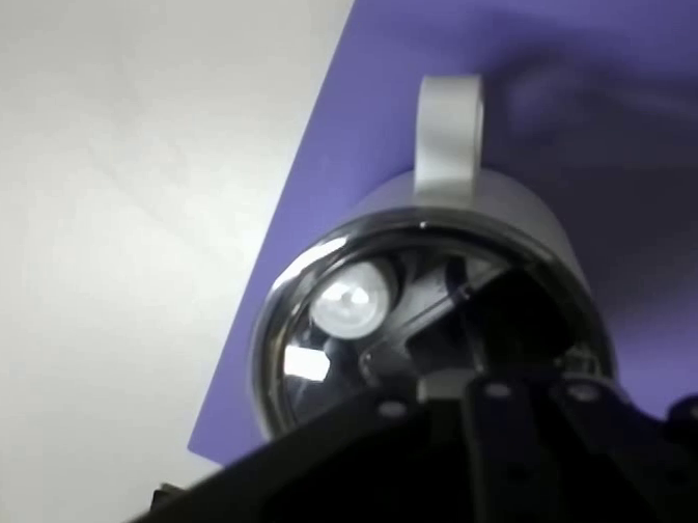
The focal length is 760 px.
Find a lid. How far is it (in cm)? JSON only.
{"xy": [424, 293], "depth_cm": 18.0}
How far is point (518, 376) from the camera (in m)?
0.138
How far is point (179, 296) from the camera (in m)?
0.292
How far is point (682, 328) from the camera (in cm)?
26.2
